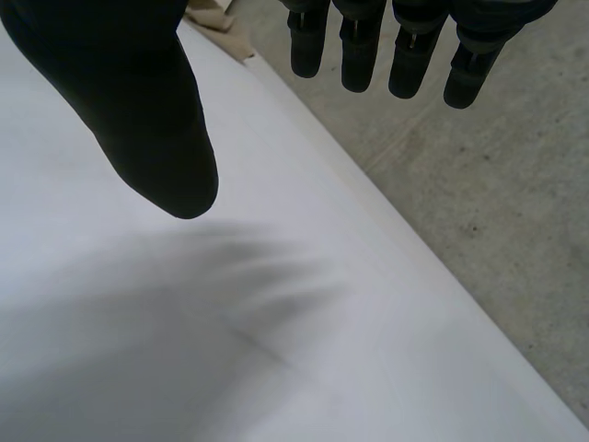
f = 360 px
Which of these is closer to the viewer: the spot at <424, 270> or the spot at <405, 277>?
Answer:
the spot at <405, 277>
Depth ordering question: the spot at <403, 400> in front of the spot at <408, 325> relative to the camera?
Answer:
yep
How far back is the spot at <548, 386> relative to the spot at <386, 252>, as seen by the camera? Report lengths in cm.
Answer:
roughly 8.3 cm
Estimate the distance between the camera and the spot at <477, 233>. Report lengths in cm.
Answer:
roughly 59.5 cm
What distance separates the spot at <424, 270> from the spot at <548, 386>? Report lengths in cm.
Answer:
roughly 25.7 cm
